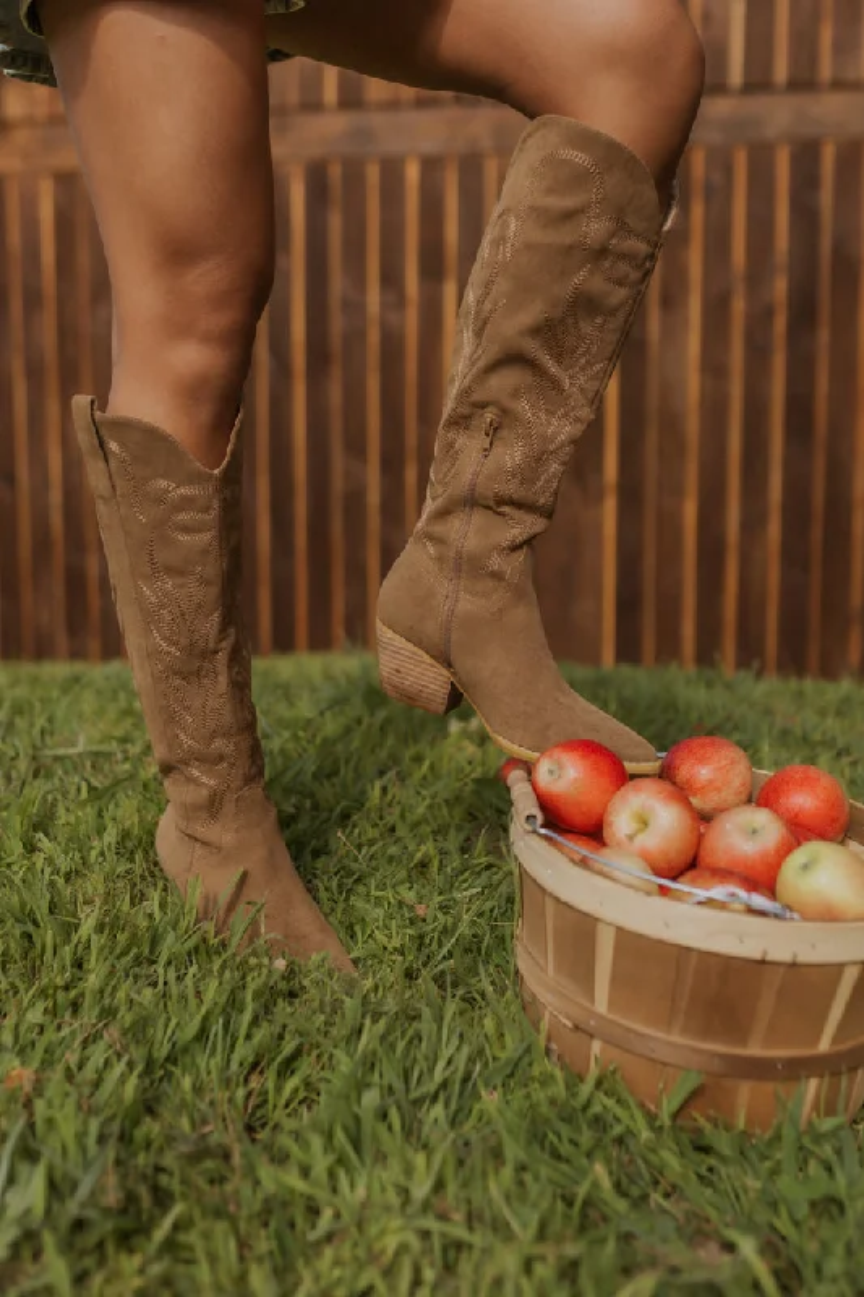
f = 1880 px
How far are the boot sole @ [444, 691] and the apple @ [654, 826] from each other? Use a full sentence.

Going straight from the boot sole @ [444, 691] to the apple @ [654, 826] covers 0.7 ft.

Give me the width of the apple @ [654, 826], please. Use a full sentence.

The physical width of the apple @ [654, 826] comes out to 0.2 ft.

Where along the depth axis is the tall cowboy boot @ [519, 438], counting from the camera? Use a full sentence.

In camera coordinates, the tall cowboy boot @ [519, 438] has a depth of 4.2 ft.

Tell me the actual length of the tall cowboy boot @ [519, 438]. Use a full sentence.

Measured end to end, the tall cowboy boot @ [519, 438] is approximately 1.4 ft.

